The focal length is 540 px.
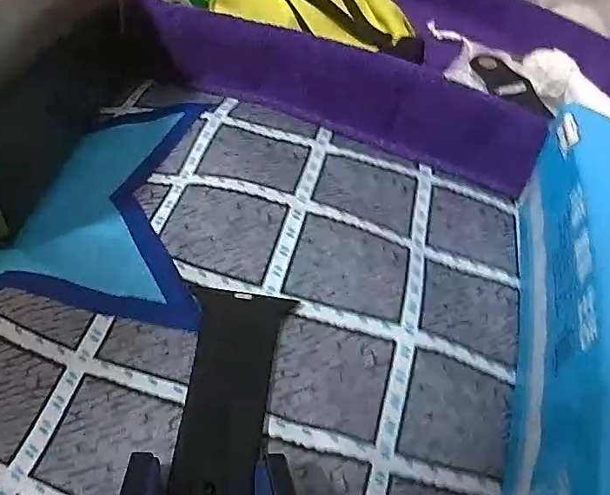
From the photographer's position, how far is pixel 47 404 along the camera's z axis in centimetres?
12.2

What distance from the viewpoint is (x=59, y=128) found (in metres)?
0.176

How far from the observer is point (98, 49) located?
0.628 feet

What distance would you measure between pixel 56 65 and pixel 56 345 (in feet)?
0.321

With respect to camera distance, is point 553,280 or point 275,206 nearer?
point 553,280

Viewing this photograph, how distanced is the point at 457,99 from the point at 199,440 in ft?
0.502

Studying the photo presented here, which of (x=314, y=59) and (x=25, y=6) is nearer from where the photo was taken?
(x=25, y=6)

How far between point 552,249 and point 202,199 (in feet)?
0.378

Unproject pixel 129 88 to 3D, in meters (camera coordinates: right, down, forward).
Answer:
(-0.077, -0.075, 0.229)

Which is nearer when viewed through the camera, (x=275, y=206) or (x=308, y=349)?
(x=308, y=349)

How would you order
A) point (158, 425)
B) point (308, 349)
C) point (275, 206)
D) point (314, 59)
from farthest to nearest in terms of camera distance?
point (314, 59), point (275, 206), point (308, 349), point (158, 425)

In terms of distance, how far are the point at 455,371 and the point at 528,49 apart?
0.275 meters

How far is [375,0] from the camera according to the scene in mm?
272

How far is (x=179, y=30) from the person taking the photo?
21.2 cm

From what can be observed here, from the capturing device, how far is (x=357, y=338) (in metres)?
0.153

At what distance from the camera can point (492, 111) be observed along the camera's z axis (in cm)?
19.2

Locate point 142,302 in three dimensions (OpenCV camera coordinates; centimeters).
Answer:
(-4.7, 1.6, 15.0)

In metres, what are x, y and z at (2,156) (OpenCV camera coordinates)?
(-0.089, -0.031, 0.142)

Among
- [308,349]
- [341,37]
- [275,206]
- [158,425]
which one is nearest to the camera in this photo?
[158,425]

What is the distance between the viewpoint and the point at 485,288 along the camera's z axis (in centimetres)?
17.7

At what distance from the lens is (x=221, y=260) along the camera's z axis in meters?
0.165

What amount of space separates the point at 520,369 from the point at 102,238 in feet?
0.450

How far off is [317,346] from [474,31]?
0.283 m
